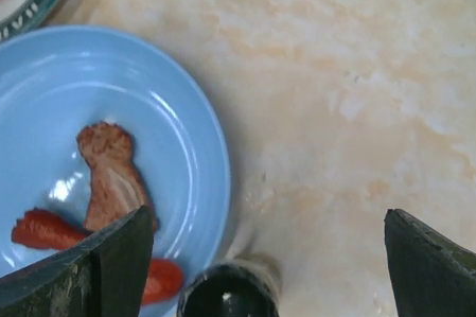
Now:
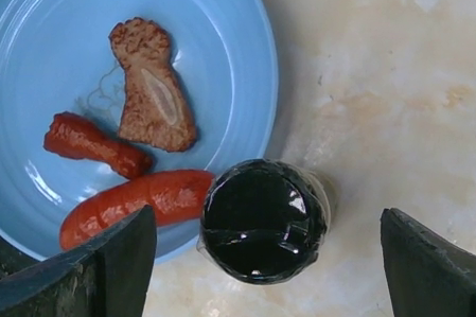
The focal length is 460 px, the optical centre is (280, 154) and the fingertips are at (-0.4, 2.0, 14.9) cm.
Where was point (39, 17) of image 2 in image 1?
[9, 118]
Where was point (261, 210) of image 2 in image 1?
[226, 306]
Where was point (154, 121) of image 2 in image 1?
[118, 214]
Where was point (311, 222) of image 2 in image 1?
[267, 315]
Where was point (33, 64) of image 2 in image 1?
[0, 161]
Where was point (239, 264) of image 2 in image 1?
out of view
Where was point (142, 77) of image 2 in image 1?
[107, 175]
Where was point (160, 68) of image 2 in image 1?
[124, 166]
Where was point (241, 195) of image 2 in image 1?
[210, 294]
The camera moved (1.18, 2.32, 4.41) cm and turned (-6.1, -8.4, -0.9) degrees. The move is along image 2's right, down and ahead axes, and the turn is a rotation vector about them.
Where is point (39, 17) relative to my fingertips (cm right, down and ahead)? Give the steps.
Same point in image 1: (9, 118)
Lens distortion: small
Without the rotation = (9, 118) rotated by (6.1, 8.4, 0.9) degrees = (91, 69)
Parallax in x = 91 - 39 = 52 px
Pixels from centre = 91 - 280 = -189 px
Depth = (focal length * move right - pixels from centre * move ahead) / parallax = (460 * 1.18 - (-189) * 4.41) / 52 = (542.8 - (-833.49)) / 52 = 1376.29 / 52 = 26.5 cm
Right of the camera: about -14.0 cm
Down from the camera: about -8.0 cm
From the fingertips = (right, down, depth) - fingertips = (-14.0, -8.0, 26.5) - (-0.4, 2.0, 14.9) = (-13.6, -10.0, 11.6) cm
Would the fingertips close on that exact spot? no
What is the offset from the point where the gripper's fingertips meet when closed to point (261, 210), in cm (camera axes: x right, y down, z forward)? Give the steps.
Same point in image 1: (226, 306)
Lens distortion: small
Without the rotation = (226, 306) rotated by (6.1, 8.4, 0.9) degrees = (292, 252)
Parallax in y = 252 - 210 = 42 px
Pixels from centre = 252 - 154 = 98 px
Depth = (focal length * move down - pixels from centre * move ahead) / parallax = (460 * 2.32 - 98 * 4.41) / 42 = (1067.2 - 432.18) / 42 = 635.02 / 42 = 15.1 cm
Right of the camera = (x - centre x) * depth / focal length = (261 - 280) * 15.1 / 460 = -0.6 cm
Down from the camera = (y - centre y) * depth / focal length = (210 - 154) * 15.1 / 460 = 1.8 cm
From the fingertips = (right, down, depth) - fingertips = (-0.6, 1.8, 15.1) - (-0.4, 2.0, 14.9) = (-0.2, -0.2, 0.2) cm
Would the fingertips close on that exact spot? yes
